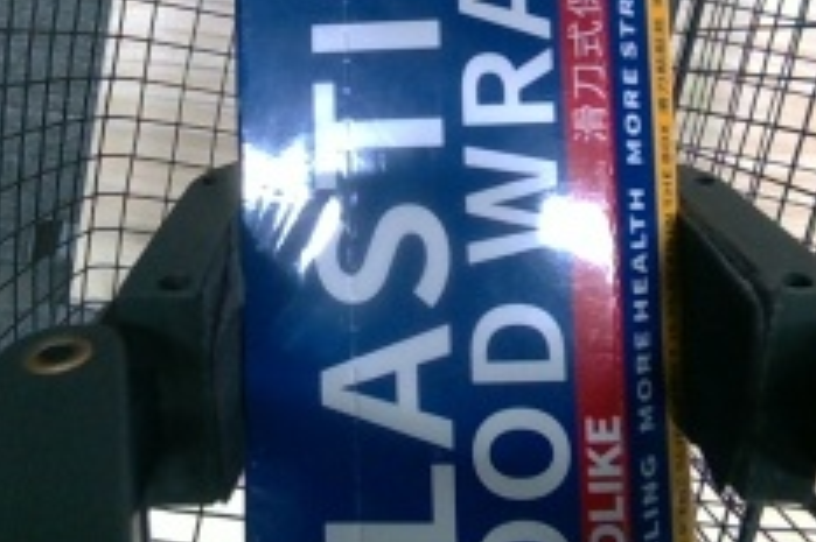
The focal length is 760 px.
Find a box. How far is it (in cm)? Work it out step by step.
Position in the image: (450, 99)
Edges: (241, 171), (675, 163)
Apparent span = √((675 − 241)² + (171 − 163)²) = 434 px
Physical span ≈ 4.7 cm
Distance = focal length × physical span ÷ apparent span = 760 × 4.7 ÷ 434 = 8.2 cm
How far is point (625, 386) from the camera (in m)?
0.08
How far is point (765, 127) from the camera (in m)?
0.30
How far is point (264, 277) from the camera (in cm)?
8.3
